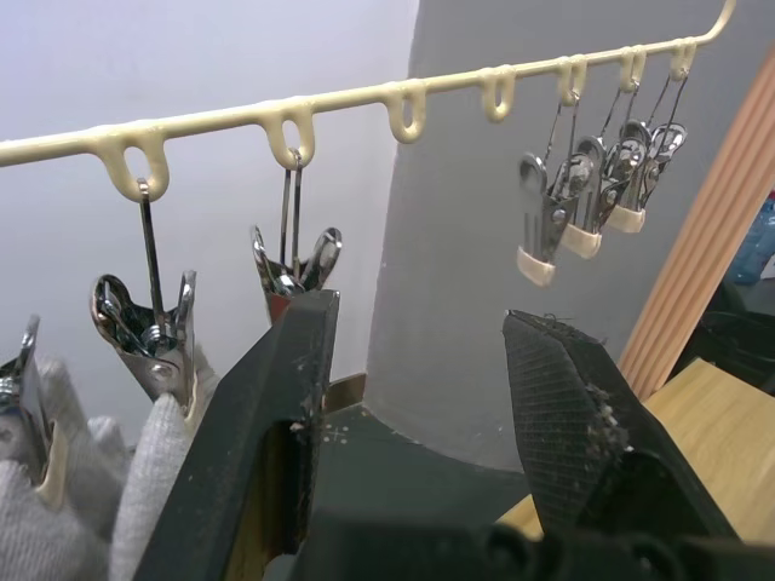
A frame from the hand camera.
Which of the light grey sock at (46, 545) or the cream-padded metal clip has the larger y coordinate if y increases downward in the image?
the light grey sock
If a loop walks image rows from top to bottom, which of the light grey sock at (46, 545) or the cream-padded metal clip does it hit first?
the cream-padded metal clip
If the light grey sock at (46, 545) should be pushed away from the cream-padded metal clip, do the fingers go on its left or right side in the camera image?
right
